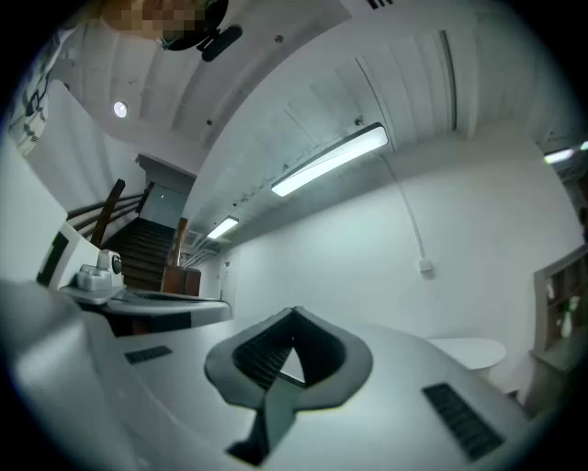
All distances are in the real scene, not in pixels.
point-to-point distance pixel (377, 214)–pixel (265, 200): 5.4 ft.
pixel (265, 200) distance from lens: 7.1 ft.
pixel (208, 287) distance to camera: 12.5 ft.
